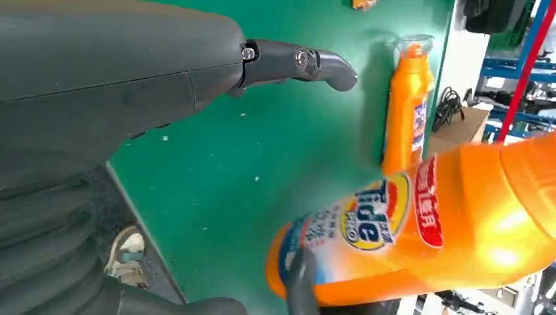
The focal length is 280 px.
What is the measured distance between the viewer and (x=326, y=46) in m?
0.363

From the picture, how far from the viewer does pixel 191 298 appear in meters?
0.301

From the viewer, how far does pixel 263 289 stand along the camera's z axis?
39.6 centimetres
